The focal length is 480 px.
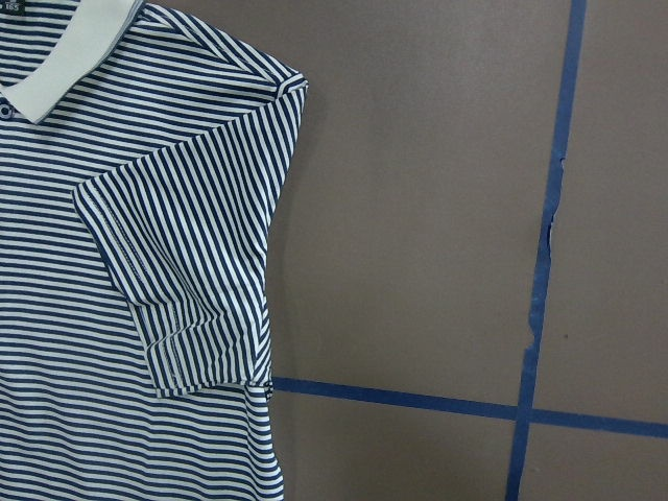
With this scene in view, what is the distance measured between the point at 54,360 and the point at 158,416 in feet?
0.28

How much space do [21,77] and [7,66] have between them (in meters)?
0.01

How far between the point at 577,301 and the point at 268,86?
0.26 m

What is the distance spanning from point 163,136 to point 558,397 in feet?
1.07

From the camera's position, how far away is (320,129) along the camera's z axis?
33.7cm

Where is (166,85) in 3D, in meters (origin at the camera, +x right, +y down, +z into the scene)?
(-0.118, -0.114, 0.337)

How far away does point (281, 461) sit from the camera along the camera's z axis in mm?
342

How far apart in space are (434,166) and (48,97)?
0.27m

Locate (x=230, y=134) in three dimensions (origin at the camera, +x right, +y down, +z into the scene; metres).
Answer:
(-0.073, -0.080, 0.335)

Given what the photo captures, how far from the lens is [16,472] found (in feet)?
1.13

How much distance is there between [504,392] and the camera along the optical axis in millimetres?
332

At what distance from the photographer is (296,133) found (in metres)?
0.33

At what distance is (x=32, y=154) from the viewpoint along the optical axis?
0.34 m

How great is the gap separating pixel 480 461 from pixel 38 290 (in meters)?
0.33

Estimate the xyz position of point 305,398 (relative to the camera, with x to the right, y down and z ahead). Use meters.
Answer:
(-0.021, 0.105, 0.340)

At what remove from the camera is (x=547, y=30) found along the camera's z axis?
32.7 centimetres

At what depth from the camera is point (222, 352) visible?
328 millimetres

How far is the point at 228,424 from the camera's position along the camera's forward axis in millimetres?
336
